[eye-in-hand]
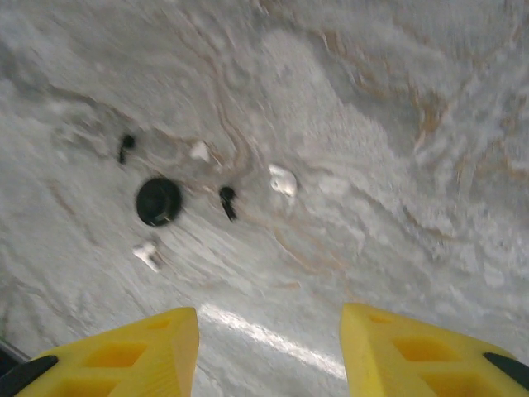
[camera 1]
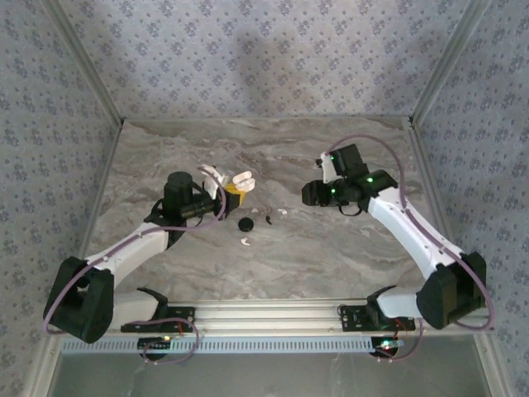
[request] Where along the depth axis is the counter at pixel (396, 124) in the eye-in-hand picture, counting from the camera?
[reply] ~0.244 m.
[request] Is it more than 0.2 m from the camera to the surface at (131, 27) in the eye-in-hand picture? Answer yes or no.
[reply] Yes.
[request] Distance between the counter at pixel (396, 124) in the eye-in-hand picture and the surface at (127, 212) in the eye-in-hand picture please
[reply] ~0.277 m.
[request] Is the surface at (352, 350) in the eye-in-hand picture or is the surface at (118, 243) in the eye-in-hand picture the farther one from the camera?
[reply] The surface at (118, 243) in the eye-in-hand picture.
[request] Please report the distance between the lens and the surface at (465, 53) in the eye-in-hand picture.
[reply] ~0.228 m.
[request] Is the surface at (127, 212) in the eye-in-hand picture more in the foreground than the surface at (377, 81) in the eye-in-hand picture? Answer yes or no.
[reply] No.
